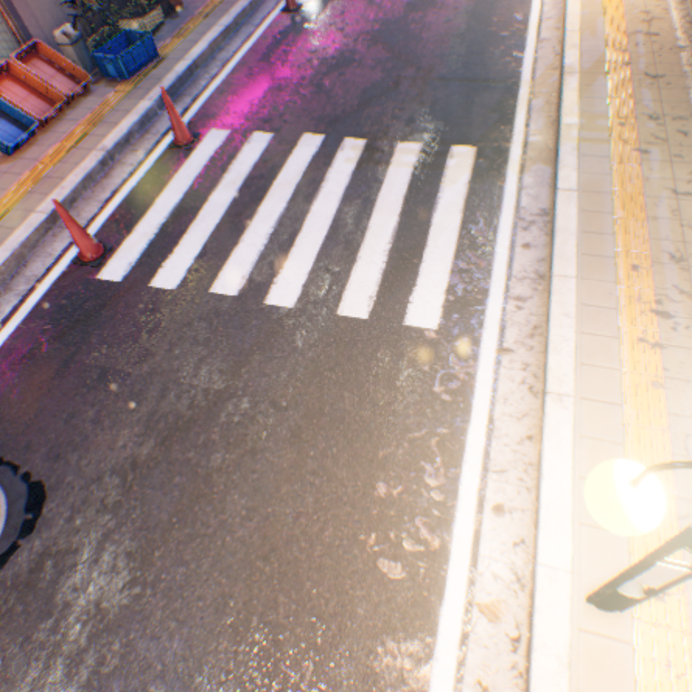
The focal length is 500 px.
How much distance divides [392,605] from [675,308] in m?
3.62

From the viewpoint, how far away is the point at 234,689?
139 inches

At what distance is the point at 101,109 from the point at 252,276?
472 cm

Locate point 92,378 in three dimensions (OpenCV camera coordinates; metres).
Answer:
(-2.55, 0.31, 5.17)

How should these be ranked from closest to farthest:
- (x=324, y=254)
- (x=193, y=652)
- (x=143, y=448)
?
(x=193, y=652)
(x=143, y=448)
(x=324, y=254)

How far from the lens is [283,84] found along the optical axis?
8226 mm

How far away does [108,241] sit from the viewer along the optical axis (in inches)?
251

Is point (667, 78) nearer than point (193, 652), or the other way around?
point (193, 652)

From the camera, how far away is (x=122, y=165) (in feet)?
24.0

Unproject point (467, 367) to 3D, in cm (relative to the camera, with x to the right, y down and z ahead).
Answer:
(115, 20, 469)

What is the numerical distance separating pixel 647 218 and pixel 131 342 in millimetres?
5709

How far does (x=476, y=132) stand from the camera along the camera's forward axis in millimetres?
6815

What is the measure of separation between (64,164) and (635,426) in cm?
784

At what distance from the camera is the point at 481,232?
5.68 meters

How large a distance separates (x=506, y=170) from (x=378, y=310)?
2.79m

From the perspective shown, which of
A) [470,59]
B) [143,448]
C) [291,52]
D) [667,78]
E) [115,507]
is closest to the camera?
[115,507]

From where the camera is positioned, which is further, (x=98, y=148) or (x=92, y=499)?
(x=98, y=148)

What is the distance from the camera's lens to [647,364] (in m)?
4.22

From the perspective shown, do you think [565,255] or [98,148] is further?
[98,148]

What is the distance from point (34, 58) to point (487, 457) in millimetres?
9325

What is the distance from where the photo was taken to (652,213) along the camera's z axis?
5.24 m

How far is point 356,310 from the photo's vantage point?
5251 mm

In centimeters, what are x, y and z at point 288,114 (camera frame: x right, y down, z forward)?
(-90, -366, 767)
